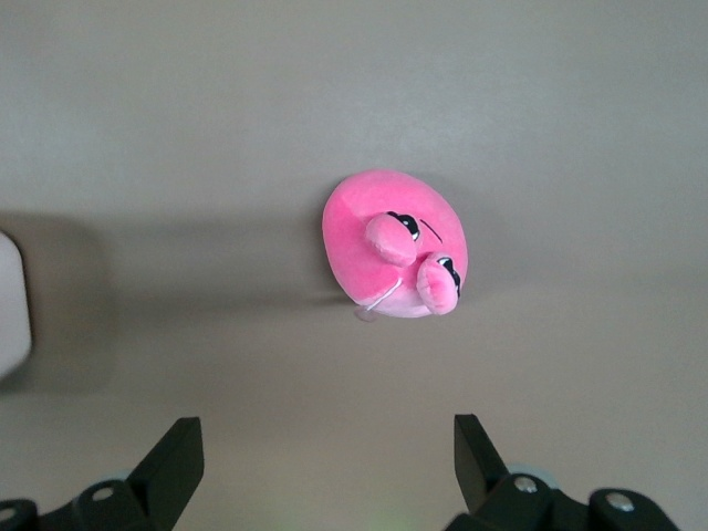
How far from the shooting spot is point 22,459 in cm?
61.8

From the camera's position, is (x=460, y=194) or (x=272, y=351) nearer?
(x=460, y=194)

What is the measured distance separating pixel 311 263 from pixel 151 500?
0.459 meters

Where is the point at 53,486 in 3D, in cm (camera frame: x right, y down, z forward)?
(-44.9, 32.4, 62.9)

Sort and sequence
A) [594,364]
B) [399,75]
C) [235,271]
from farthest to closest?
[594,364], [235,271], [399,75]

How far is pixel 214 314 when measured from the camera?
1.904 ft

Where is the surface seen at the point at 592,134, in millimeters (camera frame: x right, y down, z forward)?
(300, -169, 541)

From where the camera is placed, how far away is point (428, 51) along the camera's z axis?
516mm

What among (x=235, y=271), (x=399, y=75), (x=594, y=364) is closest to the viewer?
(x=399, y=75)

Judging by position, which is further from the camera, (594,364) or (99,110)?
(594,364)

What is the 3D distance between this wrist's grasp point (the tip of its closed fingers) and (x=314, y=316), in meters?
0.423

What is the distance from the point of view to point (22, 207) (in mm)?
544

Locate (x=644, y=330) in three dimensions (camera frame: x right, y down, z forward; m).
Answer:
(0.406, 0.089, 0.599)

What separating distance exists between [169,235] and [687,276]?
70.2cm

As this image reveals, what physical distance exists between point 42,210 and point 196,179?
0.671 feet

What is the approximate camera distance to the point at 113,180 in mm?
540

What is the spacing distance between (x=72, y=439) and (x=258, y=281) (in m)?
0.366

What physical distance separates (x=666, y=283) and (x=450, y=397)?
1.105ft

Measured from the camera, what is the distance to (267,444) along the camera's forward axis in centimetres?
62.4

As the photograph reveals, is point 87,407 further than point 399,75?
Yes

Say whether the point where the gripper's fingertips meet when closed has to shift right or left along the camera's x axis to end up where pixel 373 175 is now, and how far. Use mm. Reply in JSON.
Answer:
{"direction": "right", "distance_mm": 29}

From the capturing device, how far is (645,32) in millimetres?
516

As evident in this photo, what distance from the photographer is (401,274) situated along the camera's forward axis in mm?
423

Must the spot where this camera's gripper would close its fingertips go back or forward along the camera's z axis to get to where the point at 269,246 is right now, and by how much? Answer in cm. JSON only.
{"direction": "forward", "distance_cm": 39.9}

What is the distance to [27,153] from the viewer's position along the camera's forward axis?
53.1cm

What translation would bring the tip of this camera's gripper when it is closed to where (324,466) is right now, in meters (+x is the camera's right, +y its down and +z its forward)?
(-0.037, 0.236, 0.470)

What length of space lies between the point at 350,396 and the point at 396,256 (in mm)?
309
